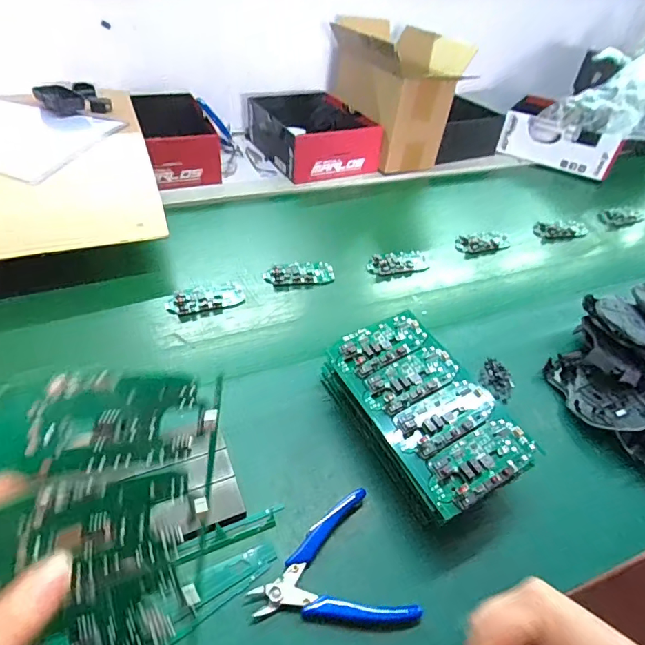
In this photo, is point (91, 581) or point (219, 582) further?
point (219, 582)

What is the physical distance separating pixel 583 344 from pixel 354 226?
39.7cm

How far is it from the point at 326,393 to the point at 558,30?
1.239 metres

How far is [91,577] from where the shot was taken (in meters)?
0.206

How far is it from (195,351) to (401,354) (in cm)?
23.9

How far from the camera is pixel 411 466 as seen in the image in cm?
38.5

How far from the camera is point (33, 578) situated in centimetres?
18.4

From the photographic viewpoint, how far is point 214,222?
30.06 inches

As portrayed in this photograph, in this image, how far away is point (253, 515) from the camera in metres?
0.392

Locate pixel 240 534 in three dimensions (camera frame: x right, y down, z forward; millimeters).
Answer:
(-69, 179, 381)

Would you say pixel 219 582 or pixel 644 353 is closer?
pixel 219 582

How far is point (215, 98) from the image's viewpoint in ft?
3.103

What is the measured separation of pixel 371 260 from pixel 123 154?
1.313 ft

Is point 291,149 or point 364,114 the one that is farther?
point 364,114

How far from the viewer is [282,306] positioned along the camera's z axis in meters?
0.607

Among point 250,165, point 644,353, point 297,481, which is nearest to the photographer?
point 297,481

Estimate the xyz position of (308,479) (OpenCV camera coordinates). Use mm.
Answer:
(-13, 146, 423)

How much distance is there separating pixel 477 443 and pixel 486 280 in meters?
0.369

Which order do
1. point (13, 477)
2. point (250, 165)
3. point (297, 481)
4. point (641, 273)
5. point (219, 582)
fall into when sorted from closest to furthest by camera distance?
1. point (13, 477)
2. point (219, 582)
3. point (297, 481)
4. point (641, 273)
5. point (250, 165)

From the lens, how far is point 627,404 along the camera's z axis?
491 millimetres

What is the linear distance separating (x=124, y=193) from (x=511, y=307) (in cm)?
56.2

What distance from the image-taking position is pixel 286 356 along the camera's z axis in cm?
53.5

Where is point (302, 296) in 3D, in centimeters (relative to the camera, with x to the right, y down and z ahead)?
(-2.7, -3.6, 62.7)
